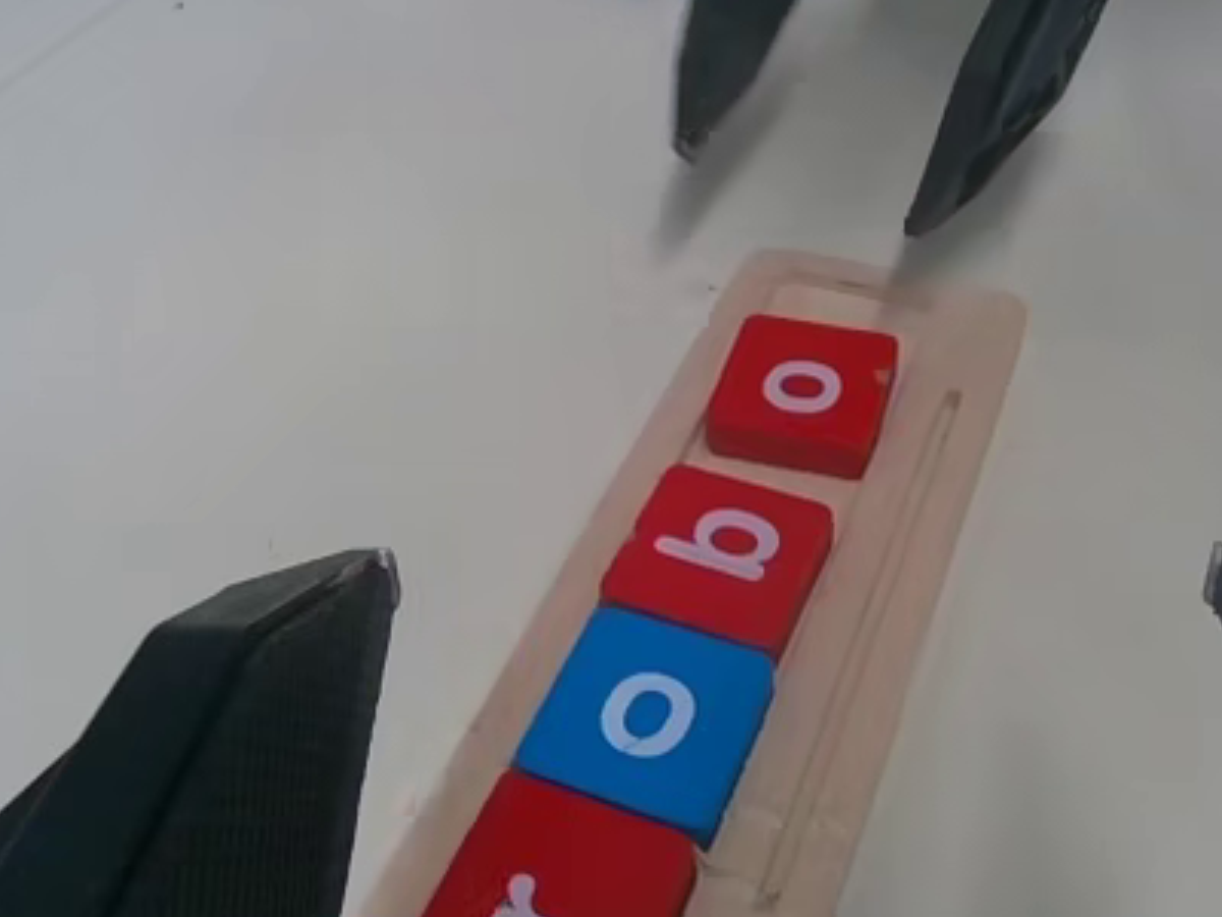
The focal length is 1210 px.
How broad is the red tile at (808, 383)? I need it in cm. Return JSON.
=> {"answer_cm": 3.1}
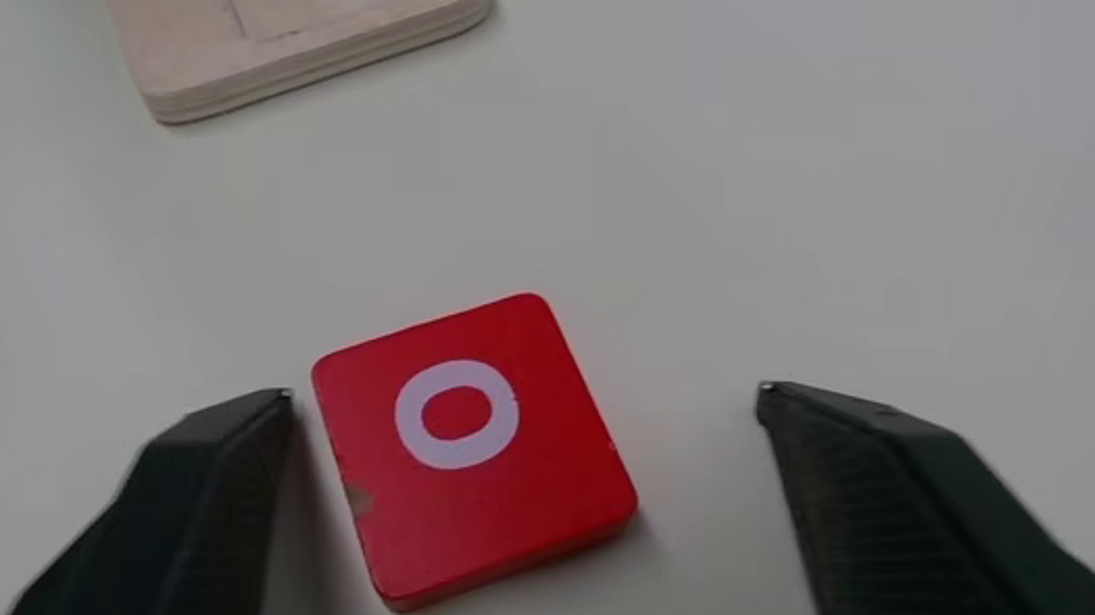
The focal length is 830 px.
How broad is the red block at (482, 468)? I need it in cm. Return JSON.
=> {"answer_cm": 3.2}
